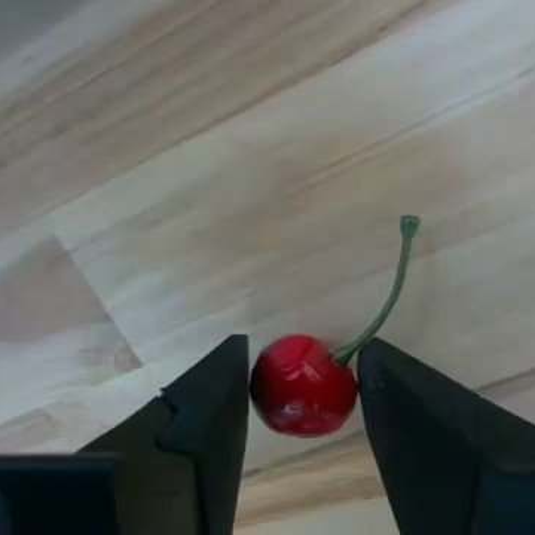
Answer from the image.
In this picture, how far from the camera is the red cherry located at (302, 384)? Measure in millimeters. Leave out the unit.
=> 101
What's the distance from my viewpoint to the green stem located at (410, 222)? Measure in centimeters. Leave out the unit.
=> 10.0
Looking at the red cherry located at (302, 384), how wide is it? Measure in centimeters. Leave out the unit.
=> 2.3
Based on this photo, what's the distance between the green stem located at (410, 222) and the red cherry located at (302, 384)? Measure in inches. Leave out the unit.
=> 1.6
